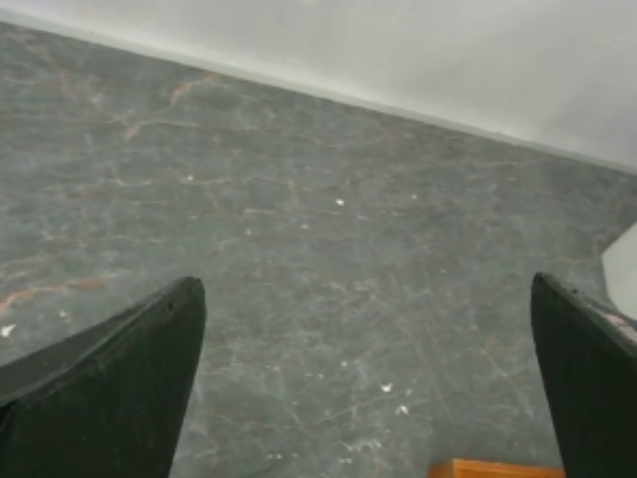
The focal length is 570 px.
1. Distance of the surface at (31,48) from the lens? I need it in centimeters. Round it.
Around 58 cm.
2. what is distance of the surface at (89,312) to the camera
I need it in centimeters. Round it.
Around 48 cm.
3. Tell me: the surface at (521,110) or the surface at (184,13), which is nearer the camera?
The surface at (184,13).
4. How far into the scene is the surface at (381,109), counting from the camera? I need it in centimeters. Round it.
Around 71 cm.
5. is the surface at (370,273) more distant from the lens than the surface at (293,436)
Yes.
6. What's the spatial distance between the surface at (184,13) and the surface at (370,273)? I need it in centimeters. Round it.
Around 34 cm.
